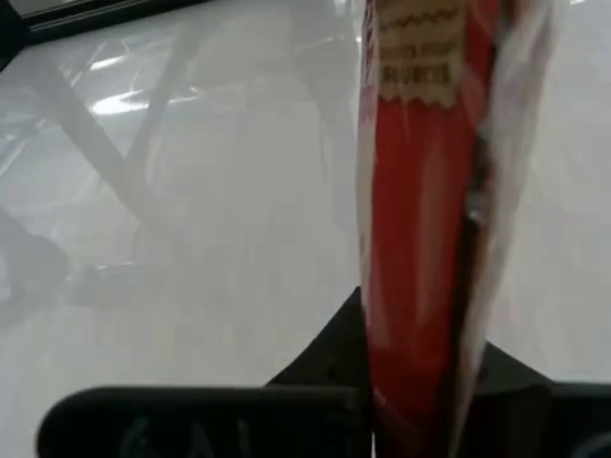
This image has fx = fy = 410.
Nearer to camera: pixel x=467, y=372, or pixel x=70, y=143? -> Pixel x=467, y=372
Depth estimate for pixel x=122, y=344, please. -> About 21.4cm
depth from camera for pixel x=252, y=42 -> About 39.1cm
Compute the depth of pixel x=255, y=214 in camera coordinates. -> About 24.8cm
